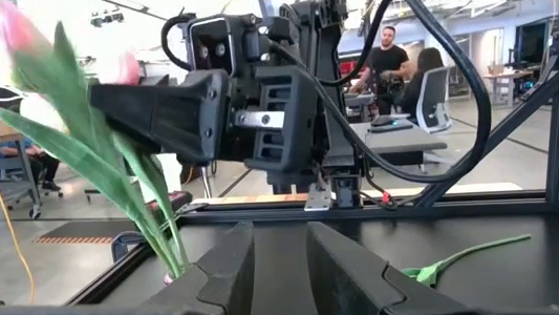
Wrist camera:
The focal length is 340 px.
Considering only horizontal position, should the pink tulip at x=22, y=37 be moved right or left to be centred in the frame?
Right.

Which vertical direction in the image takes the gripper away from the pink tulip at x=22, y=37, down or up?
Down.

